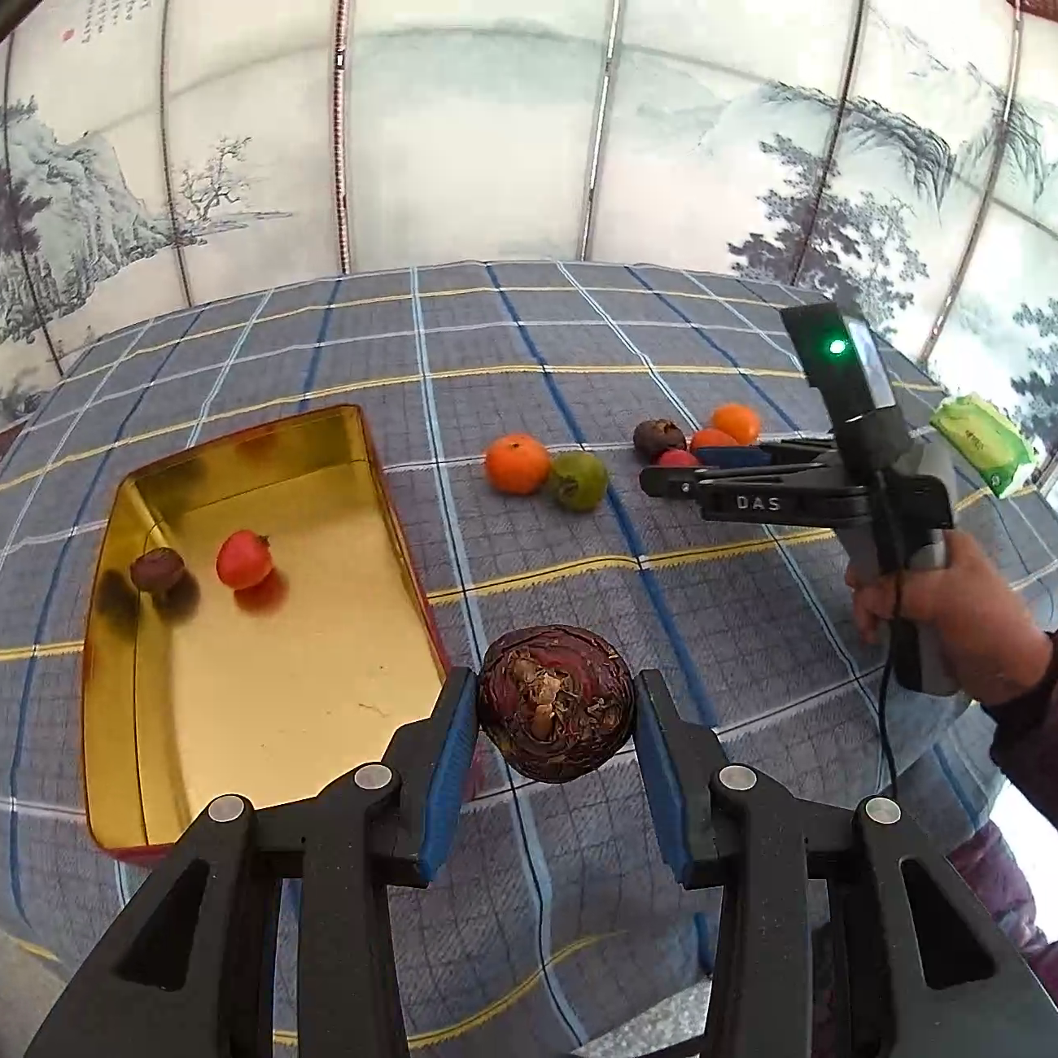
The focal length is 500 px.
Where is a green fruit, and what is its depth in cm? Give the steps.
Position in the image: (579, 479)
Endpoints: (550, 474), (607, 488)
Size in the image = sqrt((607 - 550)**2 + (488 - 474)**2) = 59 px
Actual size ~ 3.5 cm
Distance from the camera = focal length * actual size / size in the image = 500 * 3.5 / 59 = 29.7 cm
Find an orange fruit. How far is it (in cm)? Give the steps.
Position in the image: (516, 461)
Endpoints: (484, 464), (550, 464)
Size in the image = 550 - 484 = 66 px
Actual size ~ 4.0 cm
Distance from the camera = focal length * actual size / size in the image = 500 * 4.0 / 66 = 30.3 cm
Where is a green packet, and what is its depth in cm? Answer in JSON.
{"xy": [968, 420], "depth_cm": 41.8}
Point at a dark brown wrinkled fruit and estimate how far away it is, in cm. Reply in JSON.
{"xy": [557, 699], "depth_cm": 10.4}
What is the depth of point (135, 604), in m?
0.220
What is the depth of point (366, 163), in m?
0.663
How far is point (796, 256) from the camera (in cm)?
88.3
